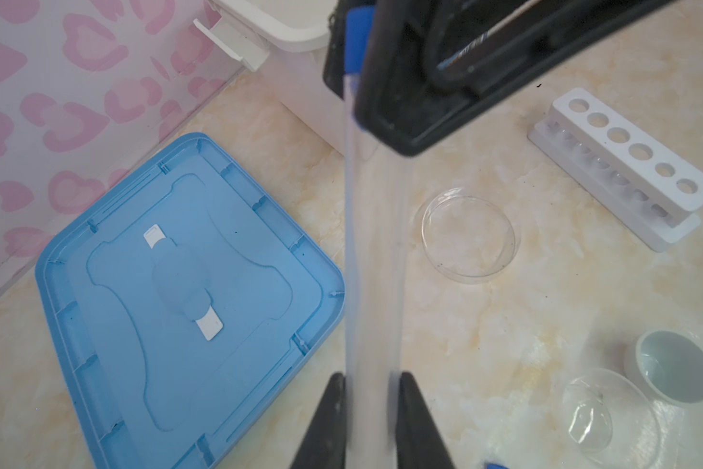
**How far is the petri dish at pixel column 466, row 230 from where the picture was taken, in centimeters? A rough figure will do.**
It's about 32 cm away.

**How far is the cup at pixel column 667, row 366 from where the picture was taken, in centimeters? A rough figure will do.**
It's about 22 cm away.

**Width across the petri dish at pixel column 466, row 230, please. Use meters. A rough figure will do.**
Probably around 0.09 m.

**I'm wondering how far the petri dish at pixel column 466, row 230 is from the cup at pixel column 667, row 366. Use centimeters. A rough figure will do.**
~17 cm

